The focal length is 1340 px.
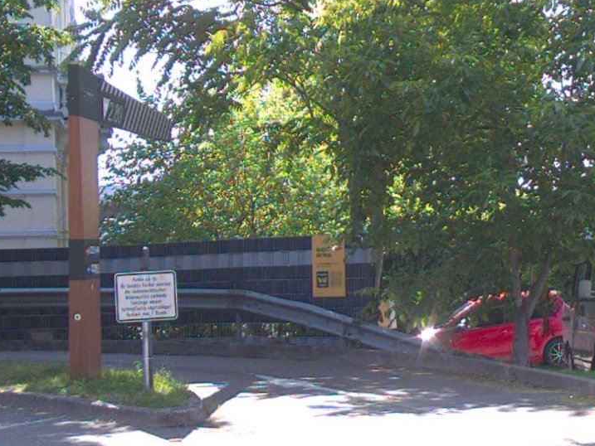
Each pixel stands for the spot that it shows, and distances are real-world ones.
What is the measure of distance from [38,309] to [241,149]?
595cm

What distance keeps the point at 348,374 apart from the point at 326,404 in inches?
110

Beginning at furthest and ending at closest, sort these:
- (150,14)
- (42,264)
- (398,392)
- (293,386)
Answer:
1. (42,264)
2. (150,14)
3. (293,386)
4. (398,392)

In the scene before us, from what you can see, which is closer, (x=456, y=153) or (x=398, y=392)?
(x=398, y=392)

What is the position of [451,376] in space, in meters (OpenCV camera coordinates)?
(1.82, 1.73, 15.69)

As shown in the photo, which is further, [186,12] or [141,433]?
[186,12]

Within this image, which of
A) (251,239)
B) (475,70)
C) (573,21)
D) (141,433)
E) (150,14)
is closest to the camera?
(141,433)

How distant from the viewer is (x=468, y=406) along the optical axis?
1294 cm

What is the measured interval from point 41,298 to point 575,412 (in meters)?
11.0

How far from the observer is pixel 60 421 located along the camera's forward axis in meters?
13.0

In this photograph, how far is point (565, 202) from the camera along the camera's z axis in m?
15.7

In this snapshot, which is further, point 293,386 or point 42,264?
point 42,264

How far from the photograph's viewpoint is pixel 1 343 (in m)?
20.9

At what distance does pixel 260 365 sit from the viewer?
59.1 ft

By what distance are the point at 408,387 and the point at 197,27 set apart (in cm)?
746

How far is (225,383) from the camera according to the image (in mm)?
16086

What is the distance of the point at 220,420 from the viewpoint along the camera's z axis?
505 inches

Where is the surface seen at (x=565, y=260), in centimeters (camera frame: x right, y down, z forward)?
(371, 50, 1834)

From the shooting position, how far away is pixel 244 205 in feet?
82.8

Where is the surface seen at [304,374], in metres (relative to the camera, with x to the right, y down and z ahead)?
(0.09, 1.79, 16.69)

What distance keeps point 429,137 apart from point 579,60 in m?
2.06

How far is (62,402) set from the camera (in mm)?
13367

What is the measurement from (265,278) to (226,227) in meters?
6.16
